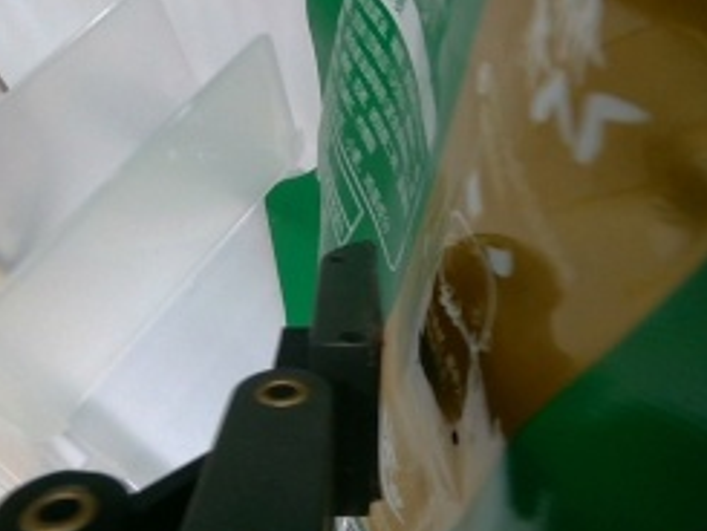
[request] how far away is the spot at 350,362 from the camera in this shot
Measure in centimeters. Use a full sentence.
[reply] In this image, the depth of the spot at 350,362 is roughly 8.4 cm.
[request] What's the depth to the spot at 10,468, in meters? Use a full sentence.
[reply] The spot at 10,468 lies at roughly 0.182 m from the camera.
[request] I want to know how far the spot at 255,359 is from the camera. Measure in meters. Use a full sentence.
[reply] Relative to the camera, the spot at 255,359 sits at a depth of 0.202 m.
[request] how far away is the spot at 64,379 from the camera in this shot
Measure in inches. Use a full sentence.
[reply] The spot at 64,379 is at a depth of 7.3 in.
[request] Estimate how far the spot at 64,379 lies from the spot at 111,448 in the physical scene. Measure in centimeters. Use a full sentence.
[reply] The segment joining the spot at 111,448 and the spot at 64,379 has a length of 2.6 cm.
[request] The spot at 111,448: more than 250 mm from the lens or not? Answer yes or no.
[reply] No.
